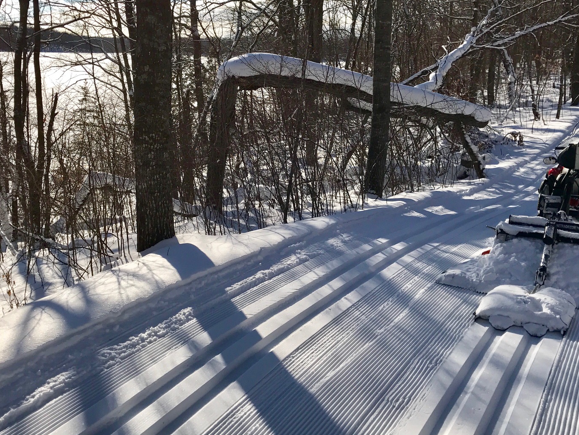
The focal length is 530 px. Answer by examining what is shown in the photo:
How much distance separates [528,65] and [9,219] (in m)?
21.6

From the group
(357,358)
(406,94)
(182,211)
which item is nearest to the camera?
(357,358)

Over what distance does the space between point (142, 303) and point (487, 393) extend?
87.8 inches

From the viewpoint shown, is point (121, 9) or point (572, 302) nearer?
point (572, 302)

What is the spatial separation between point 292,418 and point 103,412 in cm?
90

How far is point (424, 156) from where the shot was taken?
12346 mm

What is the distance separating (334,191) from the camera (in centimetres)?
808

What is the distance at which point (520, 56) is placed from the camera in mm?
28930

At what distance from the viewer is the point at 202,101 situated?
12251 millimetres

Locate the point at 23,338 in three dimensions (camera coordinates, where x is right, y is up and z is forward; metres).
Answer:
(-1.56, -0.71, 3.09)

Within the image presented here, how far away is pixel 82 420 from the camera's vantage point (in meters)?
2.48

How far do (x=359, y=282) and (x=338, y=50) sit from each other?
13781 millimetres

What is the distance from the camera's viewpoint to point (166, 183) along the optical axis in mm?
5381

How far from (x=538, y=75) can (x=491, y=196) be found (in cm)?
1407

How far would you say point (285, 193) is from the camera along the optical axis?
309 inches

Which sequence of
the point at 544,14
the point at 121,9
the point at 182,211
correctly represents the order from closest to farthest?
the point at 182,211 < the point at 121,9 < the point at 544,14

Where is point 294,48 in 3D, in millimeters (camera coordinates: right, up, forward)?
(119, 4081, 12670)

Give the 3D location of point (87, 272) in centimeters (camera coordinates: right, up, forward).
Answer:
(-206, -56, 535)

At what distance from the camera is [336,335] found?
3.55m

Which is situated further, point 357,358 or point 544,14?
point 544,14

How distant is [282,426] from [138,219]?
131 inches

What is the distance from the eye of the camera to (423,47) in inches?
699

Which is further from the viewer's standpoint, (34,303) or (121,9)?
(121,9)
